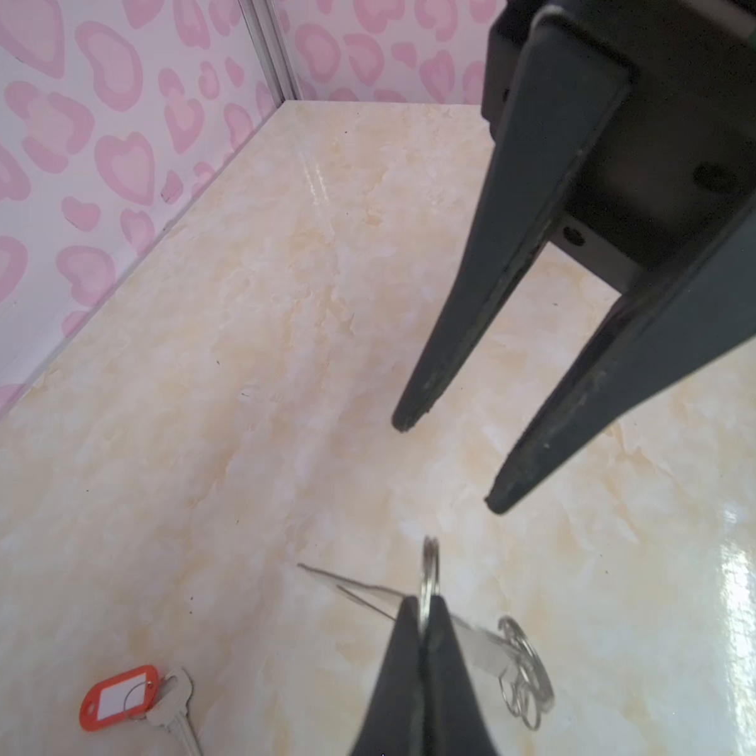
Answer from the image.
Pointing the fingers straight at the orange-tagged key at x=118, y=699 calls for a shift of 17 cm to the left and 17 cm down.
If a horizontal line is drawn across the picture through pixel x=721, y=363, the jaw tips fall below it.
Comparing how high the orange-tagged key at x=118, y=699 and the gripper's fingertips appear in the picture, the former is lower.
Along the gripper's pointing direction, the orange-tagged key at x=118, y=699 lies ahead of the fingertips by 8 cm.
